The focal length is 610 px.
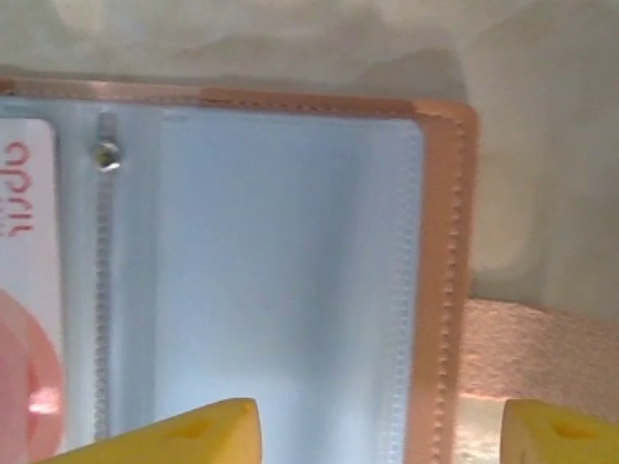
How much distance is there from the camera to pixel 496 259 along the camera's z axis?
0.414 ft

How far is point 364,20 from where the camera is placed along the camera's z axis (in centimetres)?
12.4

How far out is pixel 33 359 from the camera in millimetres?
138

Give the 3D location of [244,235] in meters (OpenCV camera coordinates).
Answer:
(-0.013, 0.001, 0.130)

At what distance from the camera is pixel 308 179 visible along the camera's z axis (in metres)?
0.127

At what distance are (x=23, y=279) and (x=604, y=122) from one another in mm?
127

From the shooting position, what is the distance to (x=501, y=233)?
125 mm

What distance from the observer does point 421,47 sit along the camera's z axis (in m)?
0.123

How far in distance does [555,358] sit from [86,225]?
0.104 m

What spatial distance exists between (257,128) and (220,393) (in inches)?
2.27

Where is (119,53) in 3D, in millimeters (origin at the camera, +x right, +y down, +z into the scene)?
(-41, -39, 136)

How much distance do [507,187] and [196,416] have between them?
7.6 cm

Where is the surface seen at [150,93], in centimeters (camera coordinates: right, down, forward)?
(-3.5, -3.0, 13.6)

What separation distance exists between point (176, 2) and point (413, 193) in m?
0.066

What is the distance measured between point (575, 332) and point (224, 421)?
0.259 ft

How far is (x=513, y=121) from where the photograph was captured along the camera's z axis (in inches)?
4.78

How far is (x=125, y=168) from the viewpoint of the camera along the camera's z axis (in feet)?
0.430

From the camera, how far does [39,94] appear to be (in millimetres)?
137
